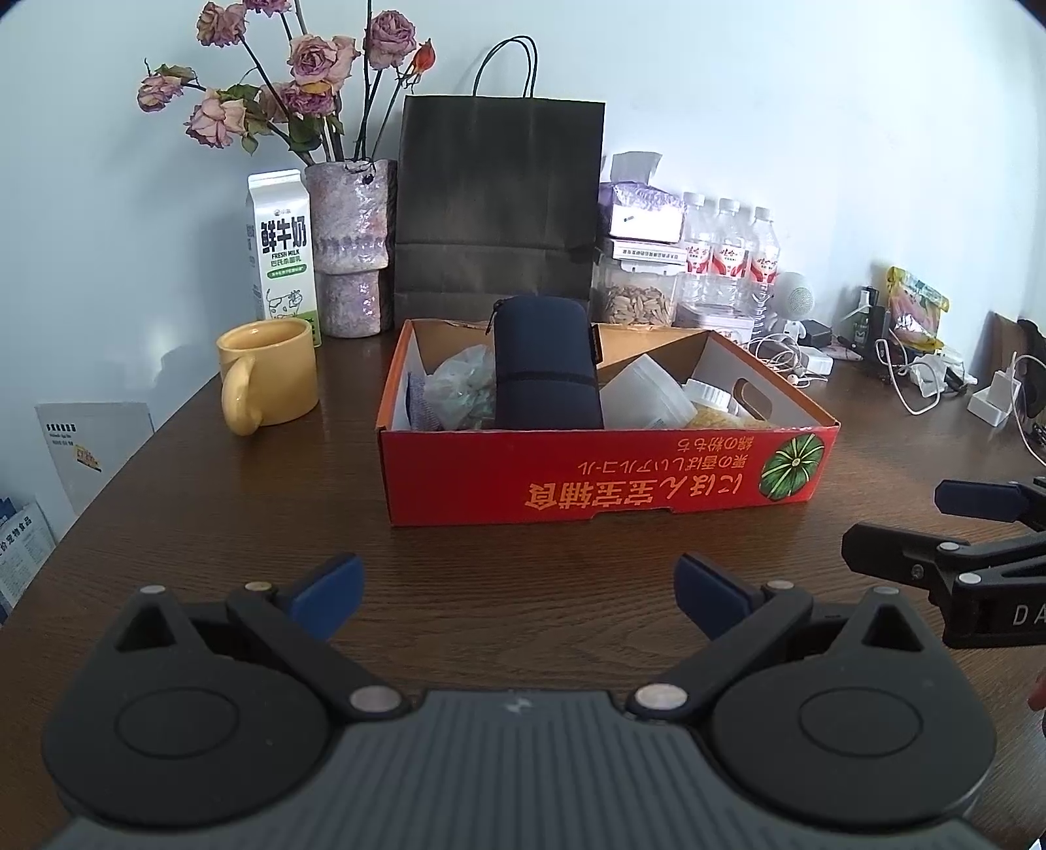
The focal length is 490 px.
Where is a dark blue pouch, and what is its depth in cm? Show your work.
Location: (546, 367)
Edge pixels: (495, 363), (594, 362)
Size in the image = √((594 − 495)² + (363 − 362)²) = 99 px
True size ≈ 6.9 cm
Distance from the camera = focal length × true size / size in the image = 490 × 6.9 / 99 = 34.2 cm
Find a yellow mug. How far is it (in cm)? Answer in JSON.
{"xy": [269, 373], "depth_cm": 38.2}
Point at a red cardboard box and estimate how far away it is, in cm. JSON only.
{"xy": [589, 478], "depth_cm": 29.8}
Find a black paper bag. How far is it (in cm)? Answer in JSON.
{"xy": [501, 203], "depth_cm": 56.0}
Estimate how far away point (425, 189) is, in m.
0.545
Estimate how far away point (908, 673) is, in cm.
5.1
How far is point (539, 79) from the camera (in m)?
0.556
